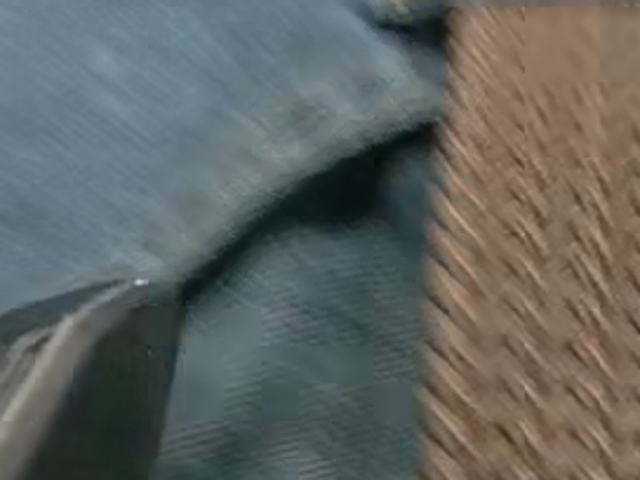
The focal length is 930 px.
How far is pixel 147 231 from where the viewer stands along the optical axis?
0.426ft

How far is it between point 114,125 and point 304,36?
32 mm

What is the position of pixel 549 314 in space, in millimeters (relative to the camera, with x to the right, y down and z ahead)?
(26, 8, 103)

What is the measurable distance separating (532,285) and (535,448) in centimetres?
1.9

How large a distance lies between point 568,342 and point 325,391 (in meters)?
0.032

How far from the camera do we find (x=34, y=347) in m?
0.076

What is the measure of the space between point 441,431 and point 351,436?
16 mm

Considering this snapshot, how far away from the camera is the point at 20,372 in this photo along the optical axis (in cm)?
7.3

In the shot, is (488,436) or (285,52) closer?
(488,436)

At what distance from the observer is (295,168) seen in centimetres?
12.8

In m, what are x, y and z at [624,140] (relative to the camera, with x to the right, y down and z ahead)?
(0.039, -0.013, 0.115)

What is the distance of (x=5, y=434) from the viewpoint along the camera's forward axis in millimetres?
68

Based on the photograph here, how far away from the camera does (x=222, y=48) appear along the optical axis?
0.484 ft

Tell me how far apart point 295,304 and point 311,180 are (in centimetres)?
1.9

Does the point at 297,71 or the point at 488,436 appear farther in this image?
the point at 297,71

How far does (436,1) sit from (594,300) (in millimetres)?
56

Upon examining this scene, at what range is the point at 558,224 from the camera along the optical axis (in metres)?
0.109

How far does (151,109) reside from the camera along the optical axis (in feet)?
0.468

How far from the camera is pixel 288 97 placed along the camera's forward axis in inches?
5.44

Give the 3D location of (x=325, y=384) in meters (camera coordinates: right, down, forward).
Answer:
(0.001, 0.018, 0.117)
